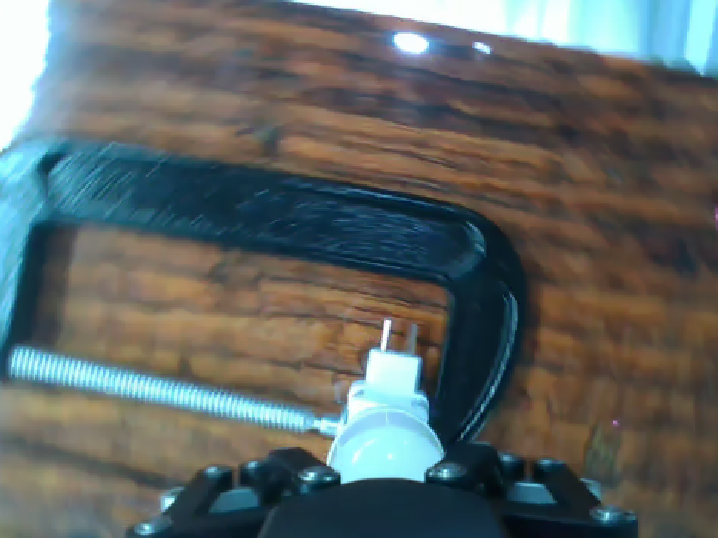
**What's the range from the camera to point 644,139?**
38 cm

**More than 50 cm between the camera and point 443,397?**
No

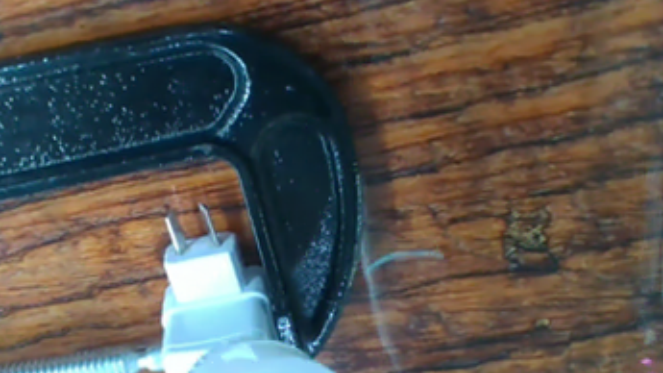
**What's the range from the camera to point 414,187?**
33 cm

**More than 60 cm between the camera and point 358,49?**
No

